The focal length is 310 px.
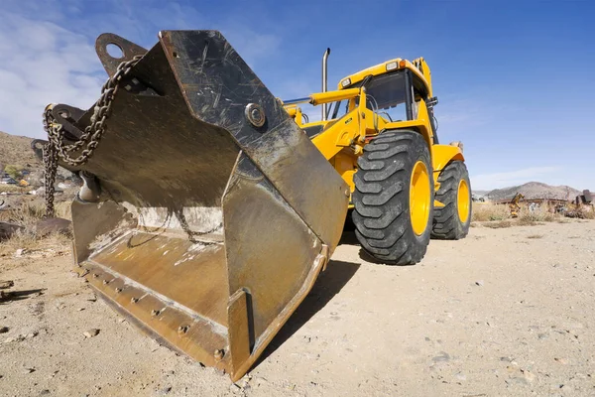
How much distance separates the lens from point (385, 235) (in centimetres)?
278

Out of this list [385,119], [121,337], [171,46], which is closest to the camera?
[171,46]

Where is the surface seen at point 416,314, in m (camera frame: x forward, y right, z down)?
(2.11, 0.81, 0.78)

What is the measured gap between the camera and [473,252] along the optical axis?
3.97m

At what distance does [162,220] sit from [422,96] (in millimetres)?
4328

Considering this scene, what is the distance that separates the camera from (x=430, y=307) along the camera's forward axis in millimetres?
2213

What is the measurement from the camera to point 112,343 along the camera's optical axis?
189cm

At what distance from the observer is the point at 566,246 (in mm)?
4250

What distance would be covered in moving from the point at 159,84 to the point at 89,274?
2.29 metres

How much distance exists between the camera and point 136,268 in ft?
8.85

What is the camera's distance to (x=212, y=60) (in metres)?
1.43

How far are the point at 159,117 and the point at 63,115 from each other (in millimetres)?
889

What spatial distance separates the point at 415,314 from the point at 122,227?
329 centimetres

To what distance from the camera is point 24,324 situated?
217 centimetres

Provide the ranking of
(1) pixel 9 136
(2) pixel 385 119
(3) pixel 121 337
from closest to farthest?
(3) pixel 121 337, (2) pixel 385 119, (1) pixel 9 136

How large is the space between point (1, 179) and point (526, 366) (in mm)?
28027

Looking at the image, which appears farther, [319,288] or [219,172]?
[319,288]

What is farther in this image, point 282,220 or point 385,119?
point 385,119

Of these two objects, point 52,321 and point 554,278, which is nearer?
point 52,321

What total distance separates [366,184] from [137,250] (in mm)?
2296

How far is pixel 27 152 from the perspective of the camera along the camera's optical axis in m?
29.9

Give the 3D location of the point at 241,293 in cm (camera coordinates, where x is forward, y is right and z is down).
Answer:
(147, -26, 45)

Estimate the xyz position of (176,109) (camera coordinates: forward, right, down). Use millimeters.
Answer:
(1712, -664, -485)
